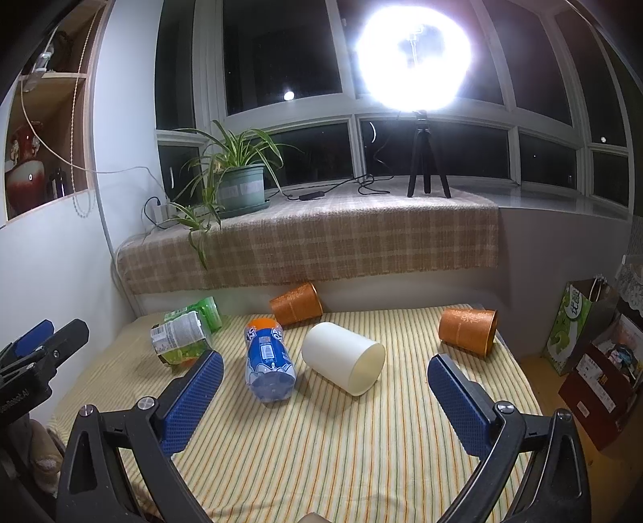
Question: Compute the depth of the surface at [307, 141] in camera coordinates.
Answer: The surface at [307, 141] sits about 41.8 inches away.

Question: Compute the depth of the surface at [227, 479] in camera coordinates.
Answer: The surface at [227, 479] sits about 7.5 inches away.

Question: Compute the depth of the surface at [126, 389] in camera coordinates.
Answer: The surface at [126, 389] sits about 12.0 inches away.

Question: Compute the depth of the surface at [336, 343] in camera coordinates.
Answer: The surface at [336, 343] sits about 11.6 inches away.

